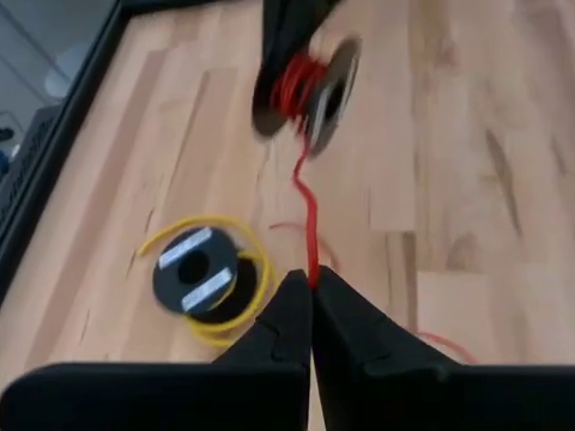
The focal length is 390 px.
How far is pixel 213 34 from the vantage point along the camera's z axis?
0.461 metres

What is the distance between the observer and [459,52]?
365mm

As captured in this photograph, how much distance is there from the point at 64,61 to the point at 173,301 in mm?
2033

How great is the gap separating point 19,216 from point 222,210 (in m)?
0.204

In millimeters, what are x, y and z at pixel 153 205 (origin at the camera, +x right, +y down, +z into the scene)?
(-125, -9, 358)

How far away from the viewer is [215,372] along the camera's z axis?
3.4 cm

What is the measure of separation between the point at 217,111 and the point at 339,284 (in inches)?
13.37

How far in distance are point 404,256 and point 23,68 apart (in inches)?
91.05

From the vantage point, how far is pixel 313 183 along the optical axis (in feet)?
1.088

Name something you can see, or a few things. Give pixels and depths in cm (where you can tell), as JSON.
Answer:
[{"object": "red cord", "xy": [308, 228]}, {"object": "small black reel", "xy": [308, 92], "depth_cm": 19.7}]

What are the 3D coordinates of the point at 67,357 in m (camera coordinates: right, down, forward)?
(-0.177, 0.114, 0.304)

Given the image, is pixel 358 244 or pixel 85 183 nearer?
pixel 358 244

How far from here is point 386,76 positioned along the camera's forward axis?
37.1 cm

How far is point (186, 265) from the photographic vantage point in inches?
10.84

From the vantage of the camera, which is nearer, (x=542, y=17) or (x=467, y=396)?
(x=467, y=396)

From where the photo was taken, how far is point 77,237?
0.360 metres

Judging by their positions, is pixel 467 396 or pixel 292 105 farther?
pixel 292 105

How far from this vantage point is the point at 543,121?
12.26 inches
